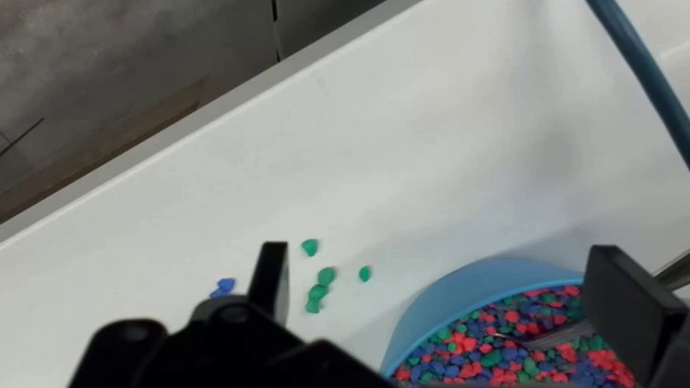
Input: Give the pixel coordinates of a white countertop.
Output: (418, 126)
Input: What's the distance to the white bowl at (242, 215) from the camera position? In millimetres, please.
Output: Not in the image
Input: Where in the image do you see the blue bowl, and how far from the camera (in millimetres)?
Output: (486, 280), 261 mm
